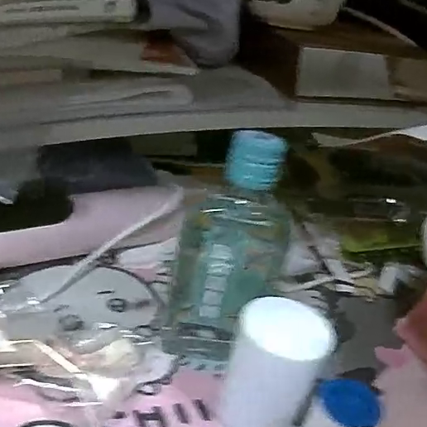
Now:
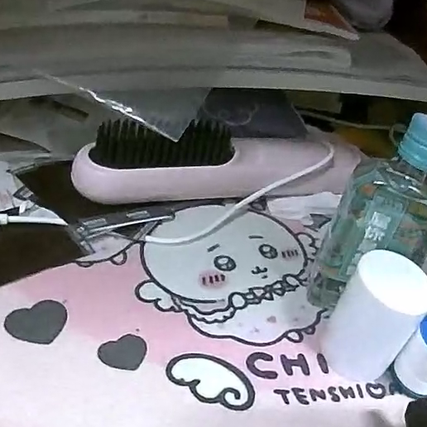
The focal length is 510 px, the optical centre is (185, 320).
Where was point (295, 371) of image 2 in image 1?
[151, 425]
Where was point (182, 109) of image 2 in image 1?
[16, 171]
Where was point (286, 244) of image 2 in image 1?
[138, 295]
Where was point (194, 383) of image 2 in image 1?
out of view
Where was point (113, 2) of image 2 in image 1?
out of view
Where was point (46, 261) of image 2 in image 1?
out of view
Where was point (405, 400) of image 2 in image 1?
out of view
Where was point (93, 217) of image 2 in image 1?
out of view
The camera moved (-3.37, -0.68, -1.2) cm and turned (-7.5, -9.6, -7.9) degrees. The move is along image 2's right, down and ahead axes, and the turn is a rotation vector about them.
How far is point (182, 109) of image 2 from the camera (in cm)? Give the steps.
Same point in image 1: (16, 171)
Lens distortion: too large to triangulate
Estimated depth ≈ 27.4 cm
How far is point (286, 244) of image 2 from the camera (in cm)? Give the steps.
Same point in image 1: (138, 295)
Lens distortion: small
Corrected for the turn = (138, 295) rotated by (7.5, 9.6, 7.9) degrees = (232, 227)
Shift in x = 232 - 286 = -54 px
Pixels from centre = 232 - 185 = 47 px
Depth = (focal length × move right - pixels from centre × move ahead) / shift = (510 × (-3.37) - 47 × (-1.2)) / (-54) = (-1718.7 - (-56.4)) / (-54) = -1662.3 / (-54) = 30.8 cm
